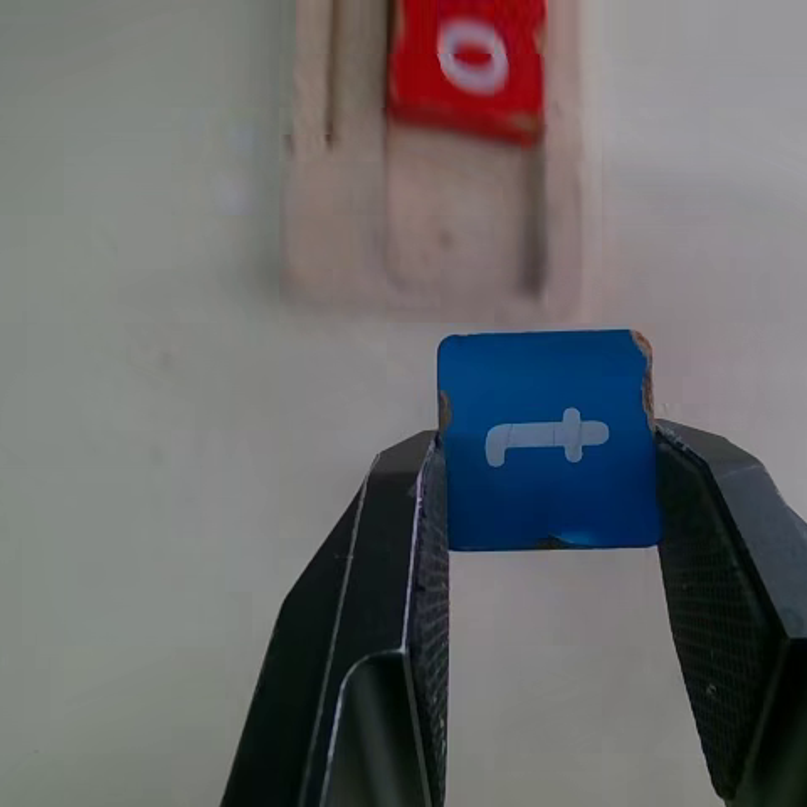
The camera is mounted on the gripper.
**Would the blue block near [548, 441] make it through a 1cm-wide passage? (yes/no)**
no

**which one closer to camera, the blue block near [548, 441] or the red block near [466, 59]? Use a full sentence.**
Checking the blue block near [548, 441] against the red block near [466, 59], the one with less depth is the blue block.

